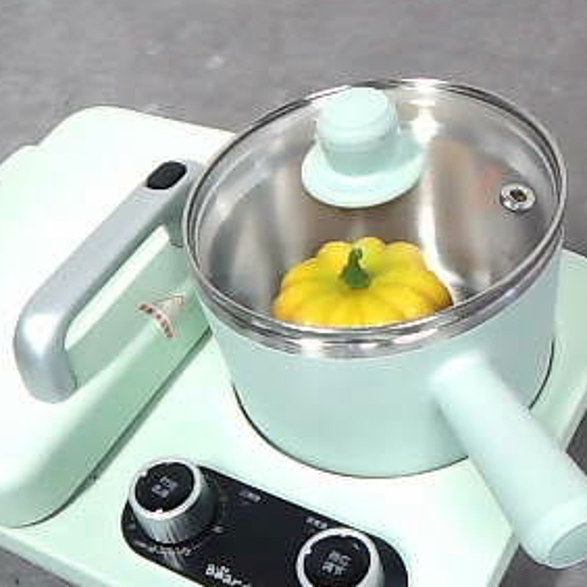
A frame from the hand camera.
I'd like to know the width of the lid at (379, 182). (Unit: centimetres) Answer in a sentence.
The breadth of the lid at (379, 182) is about 9.8 cm.

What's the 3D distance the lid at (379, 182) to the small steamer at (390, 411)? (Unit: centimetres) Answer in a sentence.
The Euclidean distance from the lid at (379, 182) to the small steamer at (390, 411) measures 8.7 cm.

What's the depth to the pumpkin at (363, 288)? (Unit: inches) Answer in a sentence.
The depth of the pumpkin at (363, 288) is 15.5 in.

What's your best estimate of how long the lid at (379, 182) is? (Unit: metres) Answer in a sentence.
Lengthwise, the lid at (379, 182) comes in at around 0.146 m.

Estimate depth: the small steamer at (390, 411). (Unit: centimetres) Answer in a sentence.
The z-distance from the camera to the small steamer at (390, 411) is 36.6 cm.

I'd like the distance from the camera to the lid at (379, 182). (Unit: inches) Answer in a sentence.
The distance between the lens and the lid at (379, 182) is 13.8 in.

